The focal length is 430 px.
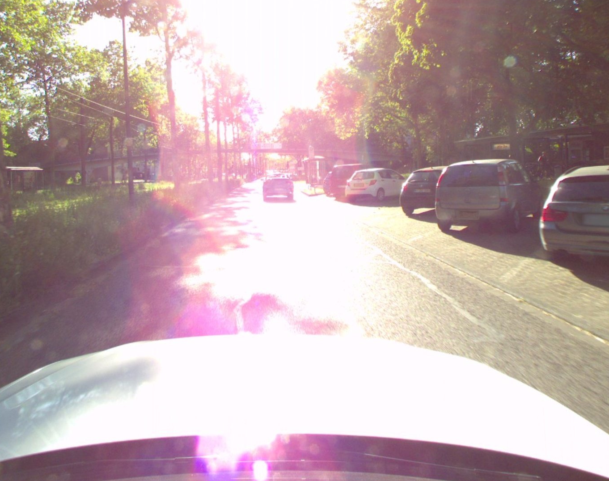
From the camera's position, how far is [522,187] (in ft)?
33.9

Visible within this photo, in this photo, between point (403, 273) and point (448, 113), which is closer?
point (403, 273)

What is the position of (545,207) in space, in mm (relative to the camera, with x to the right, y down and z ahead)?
(3472, -523, 6808)

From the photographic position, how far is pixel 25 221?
6.48 meters

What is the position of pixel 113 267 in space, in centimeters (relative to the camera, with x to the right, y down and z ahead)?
(-315, 44, 697)

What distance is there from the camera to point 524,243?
9.00 m

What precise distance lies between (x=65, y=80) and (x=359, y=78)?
22521mm

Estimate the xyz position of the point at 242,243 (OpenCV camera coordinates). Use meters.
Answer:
(-1.38, 0.05, 9.48)

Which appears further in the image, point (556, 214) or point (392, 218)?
point (392, 218)

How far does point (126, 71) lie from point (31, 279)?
24.8 ft

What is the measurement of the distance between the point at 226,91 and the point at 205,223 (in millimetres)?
40619

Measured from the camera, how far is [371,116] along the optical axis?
4248cm

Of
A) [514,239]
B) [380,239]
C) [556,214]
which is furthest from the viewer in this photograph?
[380,239]

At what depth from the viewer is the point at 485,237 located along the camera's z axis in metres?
9.65

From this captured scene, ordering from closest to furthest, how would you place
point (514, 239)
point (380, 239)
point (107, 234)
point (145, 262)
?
point (145, 262)
point (107, 234)
point (514, 239)
point (380, 239)

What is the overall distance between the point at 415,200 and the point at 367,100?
84.1ft

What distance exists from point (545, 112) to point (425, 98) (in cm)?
1399

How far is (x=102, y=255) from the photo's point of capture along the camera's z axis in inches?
275

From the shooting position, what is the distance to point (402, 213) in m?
14.7

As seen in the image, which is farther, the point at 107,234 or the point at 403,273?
the point at 107,234

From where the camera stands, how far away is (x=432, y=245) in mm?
9070

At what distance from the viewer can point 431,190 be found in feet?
42.4

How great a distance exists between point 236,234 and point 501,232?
606 cm
